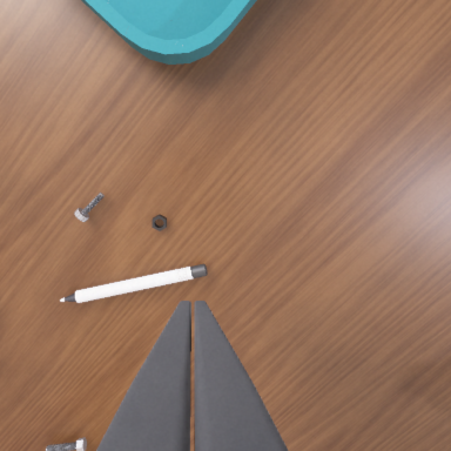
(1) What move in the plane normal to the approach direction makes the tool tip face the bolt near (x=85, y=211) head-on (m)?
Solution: 0.072m to the left / 0.012m up
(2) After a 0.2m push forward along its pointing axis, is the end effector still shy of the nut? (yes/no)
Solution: no
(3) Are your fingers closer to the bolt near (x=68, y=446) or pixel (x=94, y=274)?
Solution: pixel (x=94, y=274)
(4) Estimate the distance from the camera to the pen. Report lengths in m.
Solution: 0.233m
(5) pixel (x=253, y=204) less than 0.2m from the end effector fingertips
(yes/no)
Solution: yes
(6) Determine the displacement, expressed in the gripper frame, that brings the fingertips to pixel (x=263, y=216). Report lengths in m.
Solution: 0.049m to the right / 0.007m up / 0.117m forward
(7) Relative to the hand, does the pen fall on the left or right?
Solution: left
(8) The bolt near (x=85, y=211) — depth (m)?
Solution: 0.220m
